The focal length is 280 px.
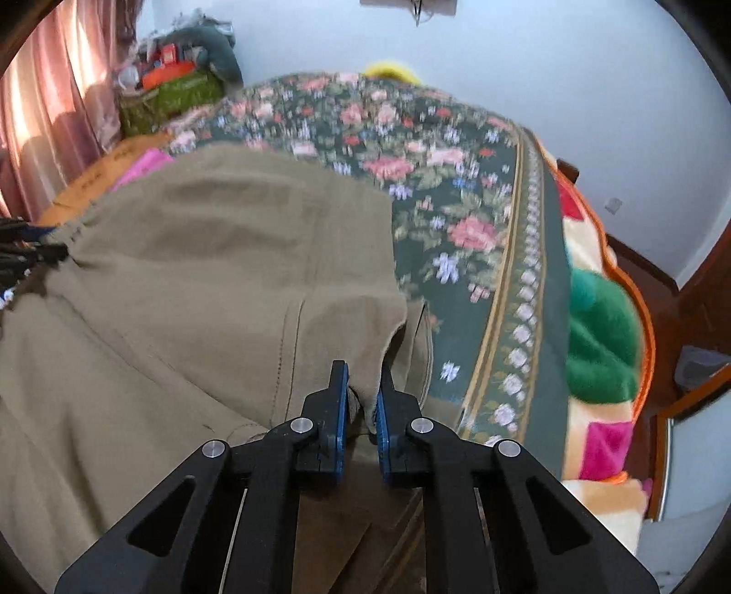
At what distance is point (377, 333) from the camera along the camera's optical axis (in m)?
0.128

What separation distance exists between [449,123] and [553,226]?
0.246 meters

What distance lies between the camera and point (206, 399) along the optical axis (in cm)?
11.8

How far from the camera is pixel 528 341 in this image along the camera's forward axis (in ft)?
0.485

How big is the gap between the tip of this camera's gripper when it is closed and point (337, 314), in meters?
0.035

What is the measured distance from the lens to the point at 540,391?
12.5 centimetres

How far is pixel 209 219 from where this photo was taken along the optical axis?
0.572 feet

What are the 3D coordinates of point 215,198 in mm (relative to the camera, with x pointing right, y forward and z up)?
(-107, 184, 79)

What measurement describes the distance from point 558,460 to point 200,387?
0.182 meters

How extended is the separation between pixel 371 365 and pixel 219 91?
182.6 cm

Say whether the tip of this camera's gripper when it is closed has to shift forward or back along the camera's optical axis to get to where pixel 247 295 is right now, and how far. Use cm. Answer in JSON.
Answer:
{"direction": "forward", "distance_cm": 2.4}

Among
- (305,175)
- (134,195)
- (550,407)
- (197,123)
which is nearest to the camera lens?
(550,407)

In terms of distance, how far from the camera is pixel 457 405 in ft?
0.422

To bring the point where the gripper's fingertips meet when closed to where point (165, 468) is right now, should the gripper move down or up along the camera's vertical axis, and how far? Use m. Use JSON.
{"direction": "down", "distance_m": 0.043}

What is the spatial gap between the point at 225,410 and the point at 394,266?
154 mm

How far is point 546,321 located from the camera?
15.6cm

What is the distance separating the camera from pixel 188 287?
14.7cm

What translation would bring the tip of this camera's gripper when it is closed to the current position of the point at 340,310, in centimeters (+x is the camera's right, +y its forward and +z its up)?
(-1.0, 1.4, 3.3)

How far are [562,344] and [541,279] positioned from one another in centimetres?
5.8

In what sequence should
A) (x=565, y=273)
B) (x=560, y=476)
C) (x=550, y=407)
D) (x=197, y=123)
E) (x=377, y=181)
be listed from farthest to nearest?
(x=197, y=123) → (x=377, y=181) → (x=565, y=273) → (x=550, y=407) → (x=560, y=476)

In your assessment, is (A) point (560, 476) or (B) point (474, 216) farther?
(B) point (474, 216)

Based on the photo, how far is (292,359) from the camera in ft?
0.419

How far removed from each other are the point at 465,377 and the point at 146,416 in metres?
0.171

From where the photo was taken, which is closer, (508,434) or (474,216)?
(508,434)

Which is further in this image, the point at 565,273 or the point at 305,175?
the point at 305,175

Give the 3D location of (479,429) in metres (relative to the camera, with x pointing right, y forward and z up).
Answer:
(0.059, 0.118, -0.061)

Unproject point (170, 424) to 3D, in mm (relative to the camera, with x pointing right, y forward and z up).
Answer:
(-93, 108, -60)
